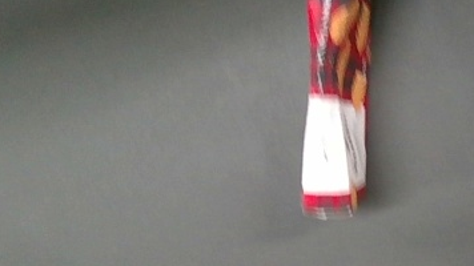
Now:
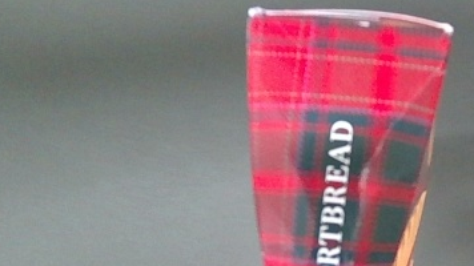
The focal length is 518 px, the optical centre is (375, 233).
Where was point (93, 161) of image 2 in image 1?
[285, 7]
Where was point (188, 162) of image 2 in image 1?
out of view
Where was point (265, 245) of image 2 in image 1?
moved
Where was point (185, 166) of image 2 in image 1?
out of view
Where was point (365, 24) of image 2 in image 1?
moved
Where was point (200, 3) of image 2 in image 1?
out of view
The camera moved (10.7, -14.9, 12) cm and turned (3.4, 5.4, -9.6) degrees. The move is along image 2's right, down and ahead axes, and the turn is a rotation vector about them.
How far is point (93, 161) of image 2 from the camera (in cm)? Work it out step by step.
In image 1: (285, 7)
Lens distortion: small
With the camera's turn undone = (285, 7) rotated by (-3.4, -5.4, 9.6) degrees = (273, 23)
Disparity in x = 273 - 93 = 180 px
Pixels from centre = 273 - 375 = -102 px
Depth = (focal length * move right - pixels from centre * move ahead) / disparity = (518 * 10.7 - (-102) * 12) / 180 = (5542.6 - (-1224)) / 180 = 6766.6 / 180 = 37.6 cm
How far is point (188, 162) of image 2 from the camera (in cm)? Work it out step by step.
In image 1: out of view, so can't triangulate
Depth ≈ 37.2 cm
